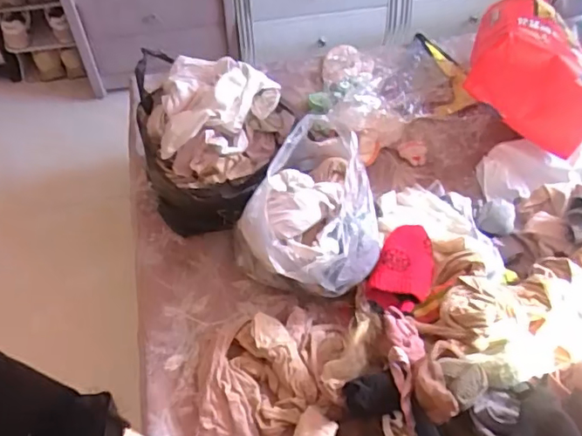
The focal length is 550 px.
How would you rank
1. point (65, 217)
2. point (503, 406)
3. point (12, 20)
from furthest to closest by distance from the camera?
1. point (12, 20)
2. point (65, 217)
3. point (503, 406)

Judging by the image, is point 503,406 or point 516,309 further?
point 516,309

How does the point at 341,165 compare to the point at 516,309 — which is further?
the point at 341,165

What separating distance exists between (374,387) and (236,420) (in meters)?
0.20

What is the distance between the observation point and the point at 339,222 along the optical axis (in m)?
0.80

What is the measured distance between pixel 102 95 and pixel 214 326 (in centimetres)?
119.5

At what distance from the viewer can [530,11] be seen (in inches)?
41.22

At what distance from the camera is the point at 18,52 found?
171.8cm

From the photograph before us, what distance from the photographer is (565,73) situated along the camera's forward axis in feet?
2.87

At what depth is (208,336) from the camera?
2.787ft

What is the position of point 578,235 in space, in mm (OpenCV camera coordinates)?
(452, 27, 867)

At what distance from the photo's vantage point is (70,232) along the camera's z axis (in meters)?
1.46

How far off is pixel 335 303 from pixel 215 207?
25.1 centimetres

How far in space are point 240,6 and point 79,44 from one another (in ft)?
1.63

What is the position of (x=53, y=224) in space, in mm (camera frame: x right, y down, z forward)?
(-630, 17, 1466)

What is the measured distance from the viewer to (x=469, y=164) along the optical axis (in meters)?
1.06

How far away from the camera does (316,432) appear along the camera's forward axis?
2.337 feet

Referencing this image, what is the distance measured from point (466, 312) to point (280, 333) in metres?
0.26

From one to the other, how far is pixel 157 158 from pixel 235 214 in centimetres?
17.2

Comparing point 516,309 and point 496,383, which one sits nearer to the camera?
point 496,383

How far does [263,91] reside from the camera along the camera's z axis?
3.012 feet

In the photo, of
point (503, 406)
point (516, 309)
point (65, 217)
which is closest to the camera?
point (503, 406)

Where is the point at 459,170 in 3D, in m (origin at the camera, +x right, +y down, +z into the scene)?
(0.323, -0.091, 1.059)
